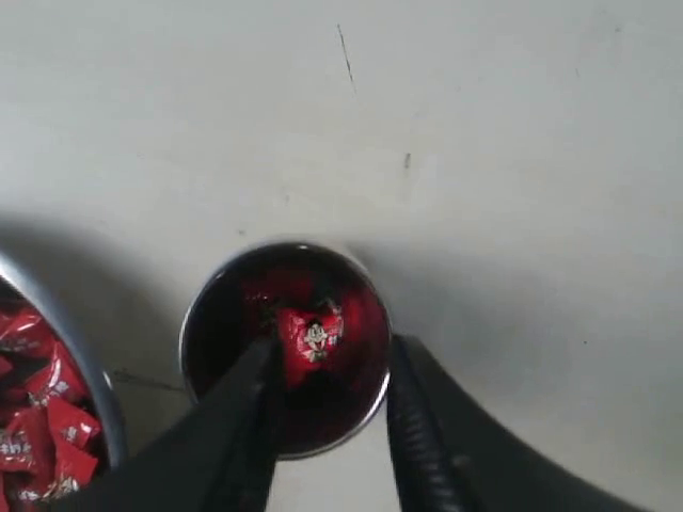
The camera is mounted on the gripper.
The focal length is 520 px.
distance from camera to the spot at (221, 398)?
(a) 144 millimeters
(b) 87 millimeters
Answer:
b
Please report the distance between the lens and the spot at (510, 48).
(a) 118 millimeters
(b) 1075 millimeters
(c) 246 millimeters
(d) 515 millimeters
Answer:
c
The spot at (352, 33) is how far from the camera?
(a) 616 millimeters
(b) 984 millimeters
(c) 386 millimeters
(d) 242 millimeters
Answer:
d
Where along the depth axis is the spot at (52, 57), counting from the camera?
(a) 1186 millimeters
(b) 691 millimeters
(c) 235 millimeters
(d) 403 millimeters
Answer:
c
Estimate the camera's range to the spot at (86, 236).
(a) 49 millimeters
(b) 233 millimeters
(c) 138 millimeters
(d) 82 millimeters
Answer:
b
Depth estimate for the spot at (597, 105), please.
(a) 100 millimeters
(b) 158 millimeters
(c) 248 millimeters
(d) 64 millimeters
Answer:
c
What's the depth of the spot at (641, 356) in this frame?
(a) 862 millimeters
(b) 247 millimeters
(c) 132 millimeters
(d) 461 millimeters
Answer:
b
Please compute the straight-line distance between the spot at (641, 356) and the spot at (597, 105).
(a) 119 millimeters
(b) 78 millimeters
Answer:
a
